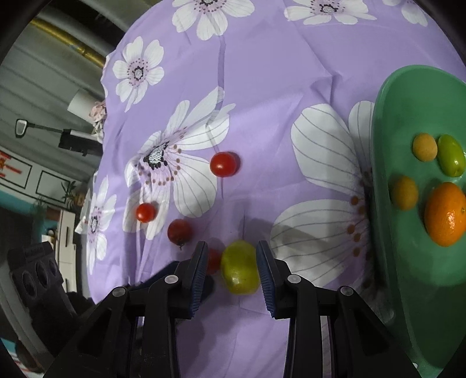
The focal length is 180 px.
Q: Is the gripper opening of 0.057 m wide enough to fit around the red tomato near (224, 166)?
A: yes
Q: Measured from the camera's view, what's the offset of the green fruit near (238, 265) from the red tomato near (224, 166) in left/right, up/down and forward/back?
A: right: 0.013 m / down: 0.081 m / back: 0.054 m
